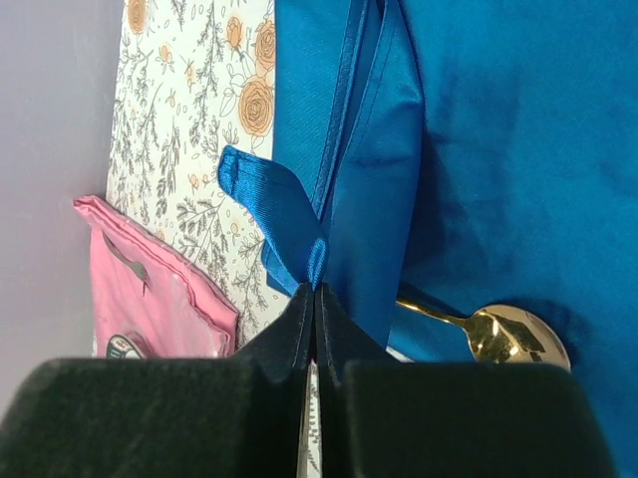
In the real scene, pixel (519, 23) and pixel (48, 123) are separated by 47.1 centimetres, point to point.
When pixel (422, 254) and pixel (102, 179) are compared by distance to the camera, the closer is pixel (422, 254).
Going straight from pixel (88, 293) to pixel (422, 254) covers 61.2 centimetres.
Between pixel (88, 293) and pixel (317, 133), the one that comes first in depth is pixel (317, 133).
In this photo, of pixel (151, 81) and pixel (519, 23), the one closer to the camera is pixel (519, 23).
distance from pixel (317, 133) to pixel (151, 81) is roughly 23.0 centimetres
